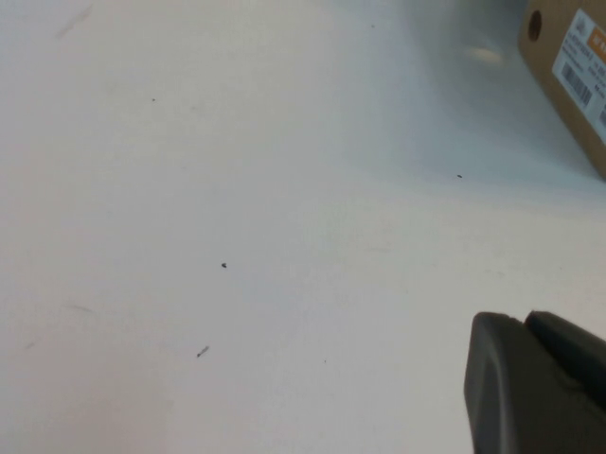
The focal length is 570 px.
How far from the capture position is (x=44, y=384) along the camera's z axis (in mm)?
222

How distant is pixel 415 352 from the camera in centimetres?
25.4

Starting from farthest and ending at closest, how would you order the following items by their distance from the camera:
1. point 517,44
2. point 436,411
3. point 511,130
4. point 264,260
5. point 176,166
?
point 517,44 → point 511,130 → point 176,166 → point 264,260 → point 436,411

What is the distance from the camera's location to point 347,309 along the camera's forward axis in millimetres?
267

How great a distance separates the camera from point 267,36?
1.529 feet

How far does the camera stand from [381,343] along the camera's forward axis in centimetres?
25.5

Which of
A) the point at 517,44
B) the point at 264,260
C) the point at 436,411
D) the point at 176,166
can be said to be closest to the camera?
the point at 436,411

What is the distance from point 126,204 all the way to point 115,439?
0.131m

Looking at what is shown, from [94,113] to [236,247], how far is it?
14.4cm

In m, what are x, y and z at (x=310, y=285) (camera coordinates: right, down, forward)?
(0.005, 0.022, 0.275)

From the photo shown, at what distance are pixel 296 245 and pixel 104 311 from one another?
9.8 centimetres

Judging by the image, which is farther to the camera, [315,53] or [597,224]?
[315,53]

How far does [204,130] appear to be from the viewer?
35.8cm

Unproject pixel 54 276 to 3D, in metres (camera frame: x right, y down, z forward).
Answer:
(-0.111, 0.017, 0.261)

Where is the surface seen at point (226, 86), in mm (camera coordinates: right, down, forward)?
(-51, -107, 401)

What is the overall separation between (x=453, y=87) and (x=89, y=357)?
13.09 inches

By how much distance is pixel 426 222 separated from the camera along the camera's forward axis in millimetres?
320

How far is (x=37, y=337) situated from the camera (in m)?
0.237

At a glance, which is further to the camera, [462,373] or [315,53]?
[315,53]

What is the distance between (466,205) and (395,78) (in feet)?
0.491

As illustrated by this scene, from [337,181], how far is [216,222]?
0.264 feet

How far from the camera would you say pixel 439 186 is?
346mm

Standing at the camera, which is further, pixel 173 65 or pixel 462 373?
pixel 173 65
